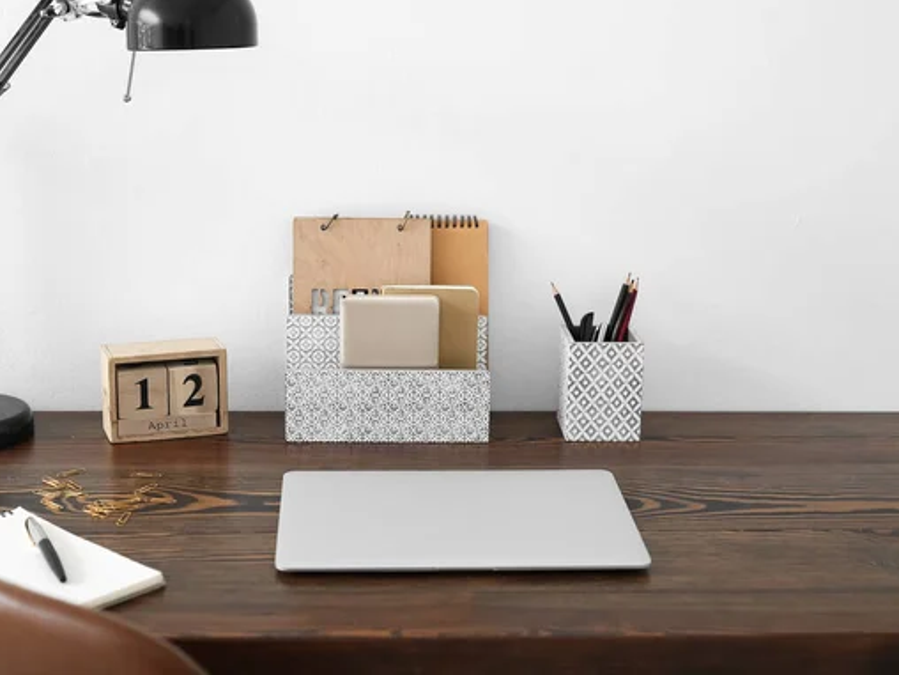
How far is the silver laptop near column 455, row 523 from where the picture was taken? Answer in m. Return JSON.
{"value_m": 1.94}
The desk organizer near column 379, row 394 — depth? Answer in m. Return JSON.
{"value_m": 2.14}
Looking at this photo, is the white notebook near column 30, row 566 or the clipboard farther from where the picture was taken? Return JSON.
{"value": "clipboard"}
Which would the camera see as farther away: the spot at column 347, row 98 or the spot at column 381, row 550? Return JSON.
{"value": "spot at column 347, row 98"}
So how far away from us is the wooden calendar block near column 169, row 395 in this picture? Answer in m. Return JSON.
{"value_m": 2.15}
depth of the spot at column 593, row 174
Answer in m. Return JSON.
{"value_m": 2.25}
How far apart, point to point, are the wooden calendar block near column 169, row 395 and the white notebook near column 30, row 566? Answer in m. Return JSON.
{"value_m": 0.34}
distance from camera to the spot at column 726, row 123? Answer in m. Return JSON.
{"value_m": 2.24}
